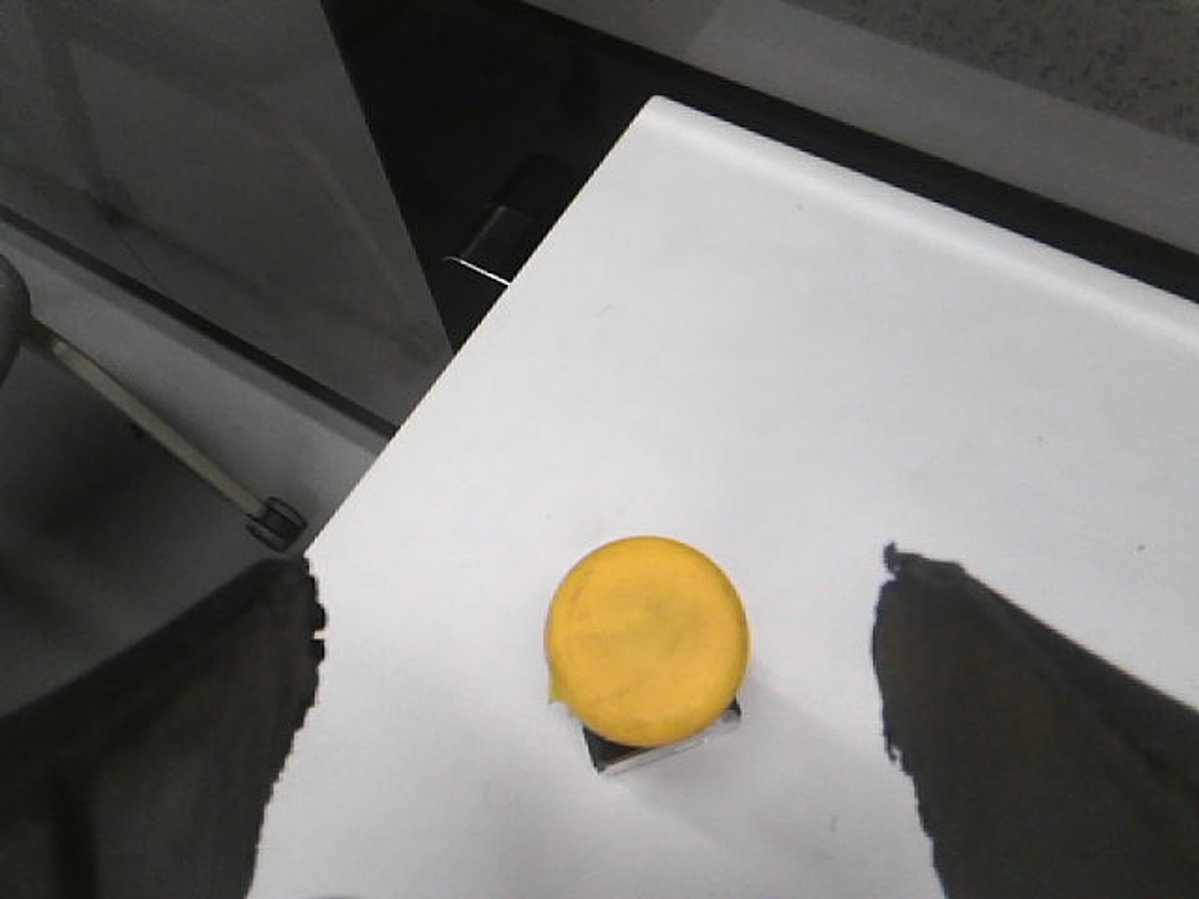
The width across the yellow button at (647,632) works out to 37 mm.
